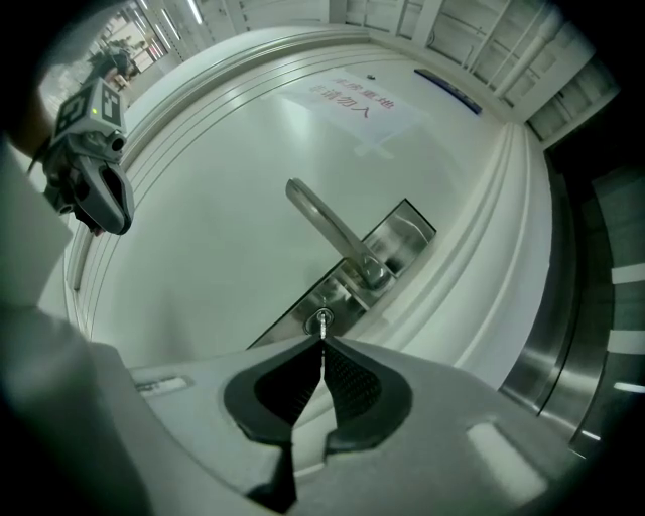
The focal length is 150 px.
closest to lens, the lever handle or the surface at [405, 291]	The lever handle.
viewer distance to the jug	No jug visible.
camera range to the round keyhole	17.2 centimetres.
steel lock plate pixel	[403, 237]
